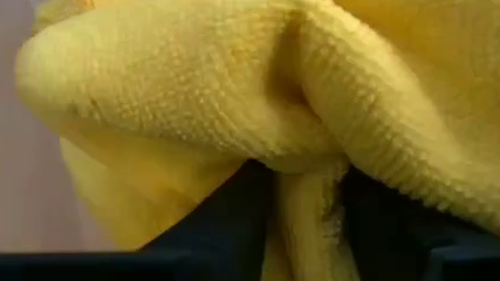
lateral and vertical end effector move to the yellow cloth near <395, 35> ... right by 15 millimeters and up by 42 millimeters
